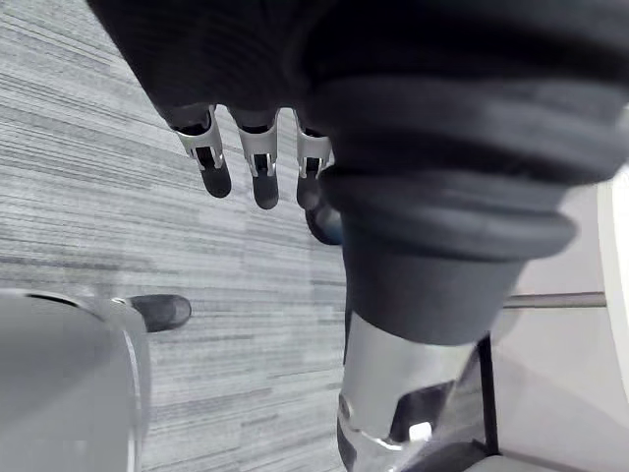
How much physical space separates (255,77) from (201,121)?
2.35 inches

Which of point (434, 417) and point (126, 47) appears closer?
point (126, 47)

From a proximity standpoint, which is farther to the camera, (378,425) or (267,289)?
(267,289)

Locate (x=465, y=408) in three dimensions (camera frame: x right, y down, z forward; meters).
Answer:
(0.532, 0.605, 1.101)

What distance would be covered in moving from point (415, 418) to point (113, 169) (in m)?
0.63

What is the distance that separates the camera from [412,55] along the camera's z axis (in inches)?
1.92

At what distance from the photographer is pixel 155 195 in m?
0.57

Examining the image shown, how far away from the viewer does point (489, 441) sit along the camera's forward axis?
1199 mm

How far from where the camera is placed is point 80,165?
19.75 inches

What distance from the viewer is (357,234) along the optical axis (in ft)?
0.23

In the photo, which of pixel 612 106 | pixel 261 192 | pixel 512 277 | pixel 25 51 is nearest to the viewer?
pixel 612 106

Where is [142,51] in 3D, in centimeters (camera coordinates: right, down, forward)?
(-4.0, -4.3, 6.6)

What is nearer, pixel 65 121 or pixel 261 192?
pixel 261 192

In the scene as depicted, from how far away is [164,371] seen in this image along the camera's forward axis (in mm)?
544

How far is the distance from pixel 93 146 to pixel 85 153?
0.02m

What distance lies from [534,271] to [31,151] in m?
1.39

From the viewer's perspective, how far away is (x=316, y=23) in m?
0.05

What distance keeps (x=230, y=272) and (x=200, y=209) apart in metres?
0.14

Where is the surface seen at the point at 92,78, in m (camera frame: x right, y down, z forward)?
(-0.412, -0.301, 0.528)

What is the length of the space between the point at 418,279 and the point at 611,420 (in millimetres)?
1352

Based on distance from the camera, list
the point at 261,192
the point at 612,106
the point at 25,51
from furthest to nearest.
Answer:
the point at 25,51
the point at 261,192
the point at 612,106

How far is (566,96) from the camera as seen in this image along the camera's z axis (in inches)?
1.86

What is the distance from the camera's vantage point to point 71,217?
486mm
